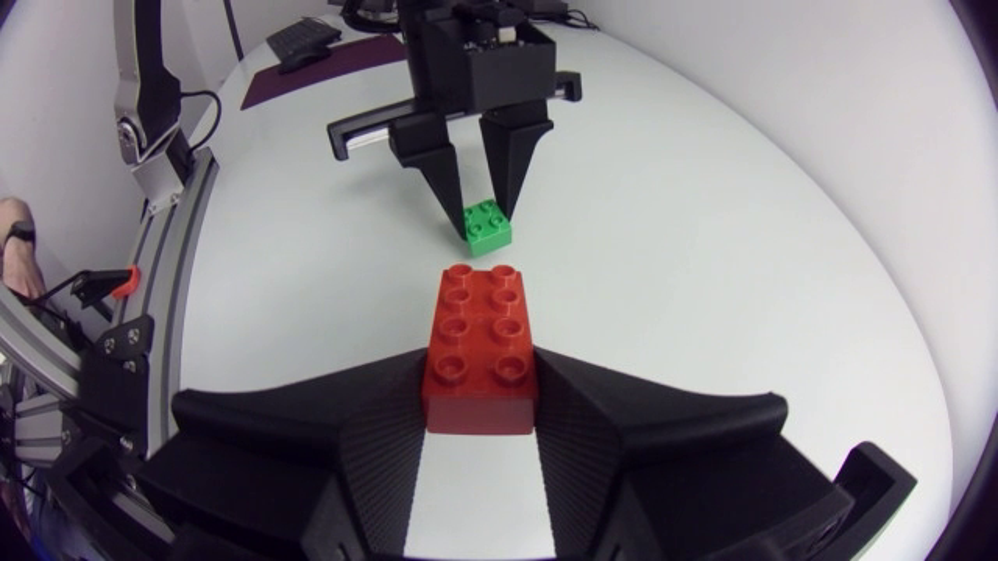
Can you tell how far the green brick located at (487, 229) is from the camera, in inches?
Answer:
About 9.6 inches.
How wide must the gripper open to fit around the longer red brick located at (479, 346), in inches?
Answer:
The longer red brick located at (479, 346): about 1.3 inches.
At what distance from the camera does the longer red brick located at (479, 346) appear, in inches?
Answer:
Looks like 4.3 inches.
